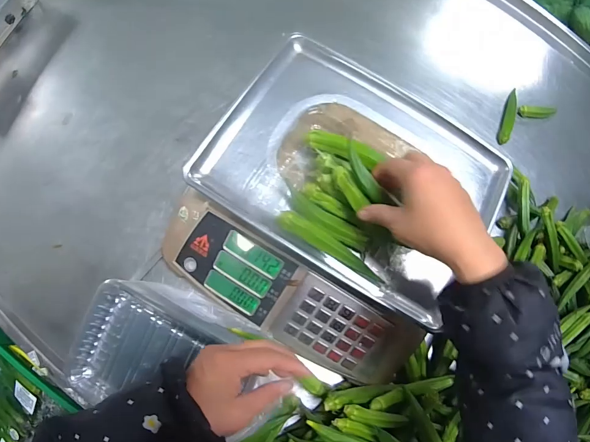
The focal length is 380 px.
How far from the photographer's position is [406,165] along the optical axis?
1.022 feet

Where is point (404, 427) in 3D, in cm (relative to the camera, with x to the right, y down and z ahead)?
(13.2, 24.6, 38.7)

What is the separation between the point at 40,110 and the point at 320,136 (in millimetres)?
528

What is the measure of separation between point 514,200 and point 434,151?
0.730 ft

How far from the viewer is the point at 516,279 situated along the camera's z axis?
0.776ft

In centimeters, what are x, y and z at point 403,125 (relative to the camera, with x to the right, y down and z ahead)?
(13.3, -11.6, 43.6)

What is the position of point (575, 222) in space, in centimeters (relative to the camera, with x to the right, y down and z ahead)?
(49.5, 0.4, 52.9)

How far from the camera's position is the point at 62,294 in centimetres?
48.0

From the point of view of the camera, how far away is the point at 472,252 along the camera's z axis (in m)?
0.260

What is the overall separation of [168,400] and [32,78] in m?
0.671

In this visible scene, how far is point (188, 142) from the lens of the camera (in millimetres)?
537

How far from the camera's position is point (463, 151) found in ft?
1.416

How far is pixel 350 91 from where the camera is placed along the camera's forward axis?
442 millimetres

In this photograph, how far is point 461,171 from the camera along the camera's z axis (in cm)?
43.6

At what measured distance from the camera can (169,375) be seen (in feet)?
0.869
